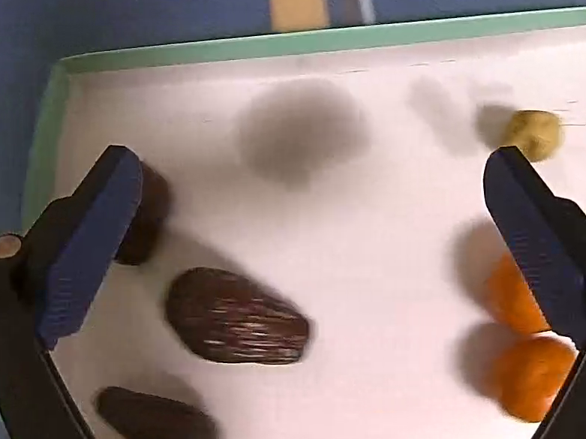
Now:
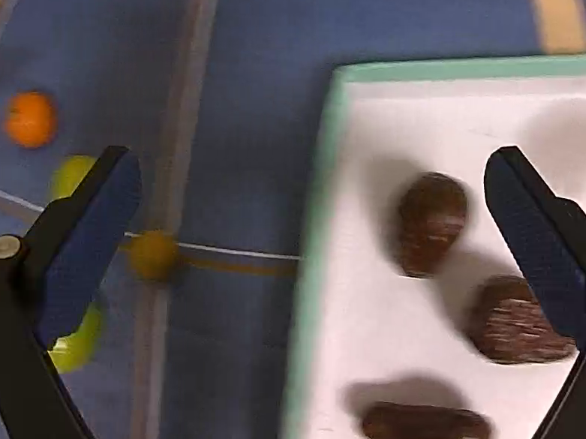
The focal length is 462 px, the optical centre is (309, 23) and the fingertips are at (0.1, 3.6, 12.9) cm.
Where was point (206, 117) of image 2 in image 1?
out of view
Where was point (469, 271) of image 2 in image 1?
[168, 261]
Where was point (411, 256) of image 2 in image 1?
[125, 246]
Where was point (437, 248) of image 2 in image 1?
[145, 238]
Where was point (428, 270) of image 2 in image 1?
[137, 260]
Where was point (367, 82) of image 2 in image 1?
[82, 72]
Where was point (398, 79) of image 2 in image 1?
[114, 67]
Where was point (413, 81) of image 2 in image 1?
[129, 69]
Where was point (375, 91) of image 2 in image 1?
[92, 81]
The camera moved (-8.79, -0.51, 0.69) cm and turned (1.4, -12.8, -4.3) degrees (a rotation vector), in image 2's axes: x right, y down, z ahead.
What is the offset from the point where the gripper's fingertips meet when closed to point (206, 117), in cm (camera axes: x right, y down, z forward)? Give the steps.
Match in image 1: out of view, so can't triangulate
Estimated depth: about 24.0 cm
Right of the camera: about -5.5 cm
Down from the camera: about 5.0 cm
Offset = (right, down, depth) - fingertips = (-5.5, 5.0, 24.0) - (0.1, 3.6, 12.9) = (-5.6, 1.4, 11.1) cm
Between the fingers? no
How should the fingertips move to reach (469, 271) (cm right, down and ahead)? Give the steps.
Match in image 1: (168, 261)
Lens distortion: too large to triangulate
Estimated depth: about 16.8 cm
Right of the camera: about 6.8 cm
Down from the camera: about 10.6 cm
Offset = (right, down, depth) - fingertips = (6.8, 10.6, 16.8) - (0.1, 3.6, 12.9) = (6.7, 7.0, 3.9) cm
Between the fingers? no
